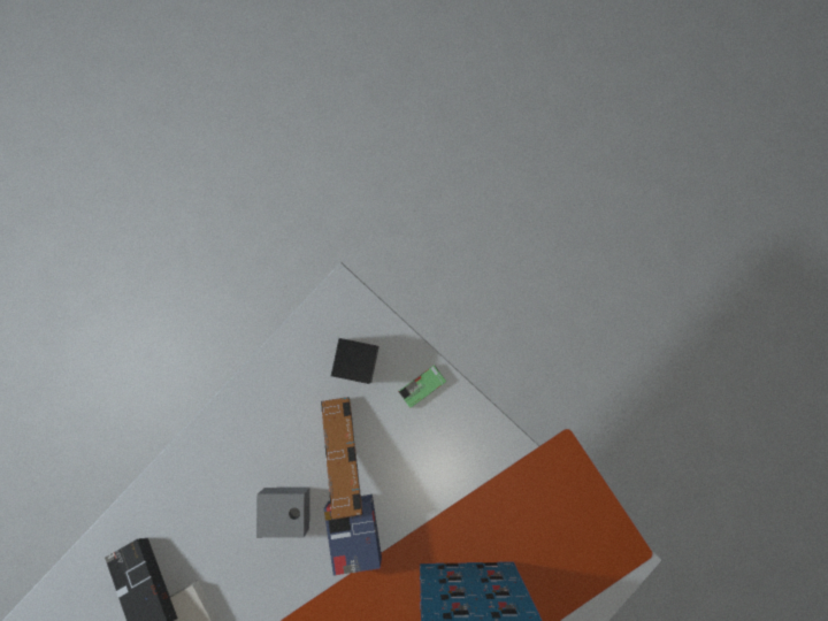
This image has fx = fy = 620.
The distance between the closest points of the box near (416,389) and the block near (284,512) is 18.0 centimetres.
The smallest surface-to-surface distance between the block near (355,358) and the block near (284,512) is 16.1 centimetres.
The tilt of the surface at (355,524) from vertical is 90 deg.
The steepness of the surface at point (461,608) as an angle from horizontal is 90 deg.
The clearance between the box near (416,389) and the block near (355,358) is 4.0 centimetres.
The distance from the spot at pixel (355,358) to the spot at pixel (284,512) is 22.7 centimetres.
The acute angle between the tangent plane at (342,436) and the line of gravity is 72 deg.
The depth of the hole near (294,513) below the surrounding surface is 1.6 centimetres.
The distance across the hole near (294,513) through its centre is 1.6 centimetres.
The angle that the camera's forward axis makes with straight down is 4 deg.
